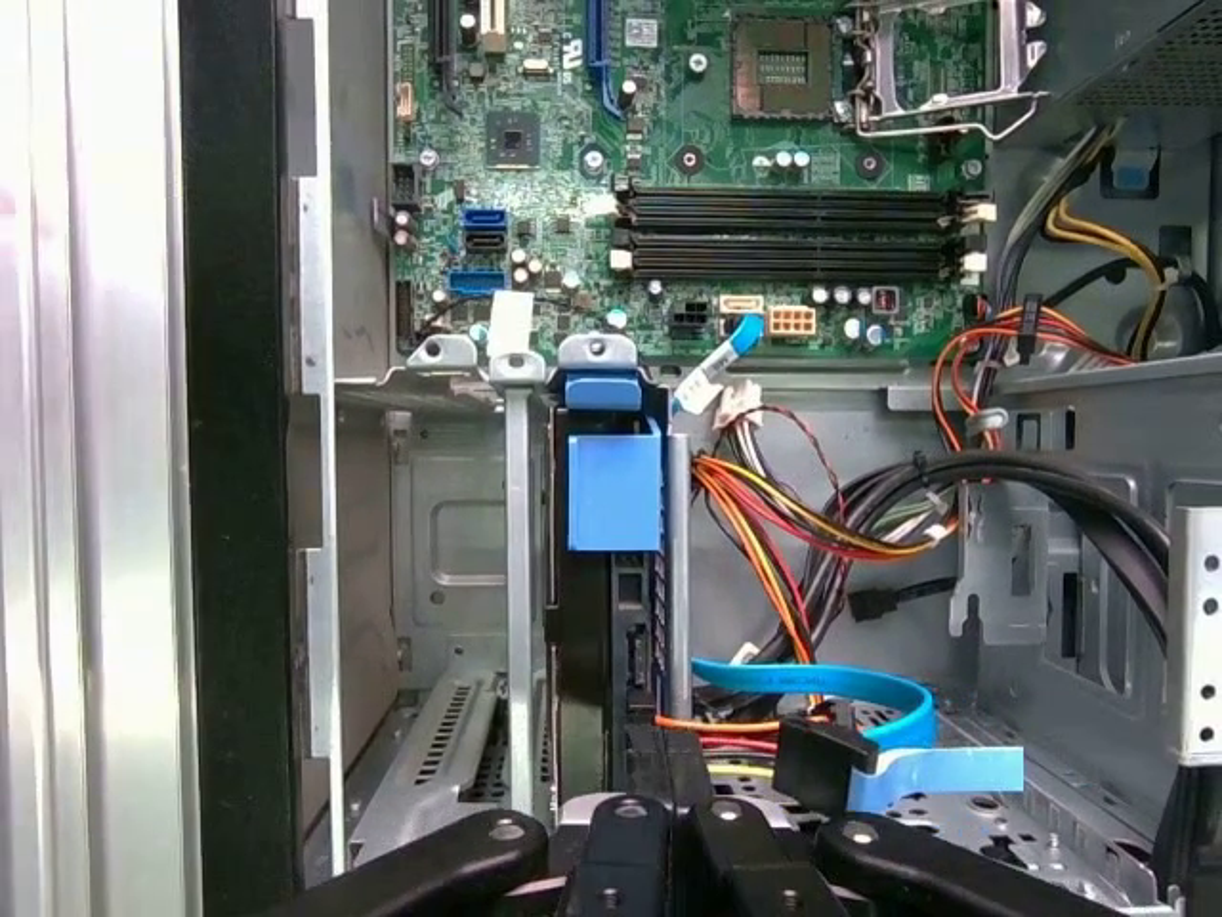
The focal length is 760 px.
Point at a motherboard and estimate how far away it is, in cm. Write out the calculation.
Location: (646, 163)
Endpoints: (394, 181), (984, 181)
Apparent span = 984 - 394 = 590 px
Real span ≈ 24.2 cm
Depth = focal length * real span / apparent span = 760 * 24.2 / 590 = 31.2 cm
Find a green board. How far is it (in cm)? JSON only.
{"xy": [566, 205], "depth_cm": 30.5}
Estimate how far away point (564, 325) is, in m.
0.305
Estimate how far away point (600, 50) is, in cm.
29.5
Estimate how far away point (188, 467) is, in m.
0.150
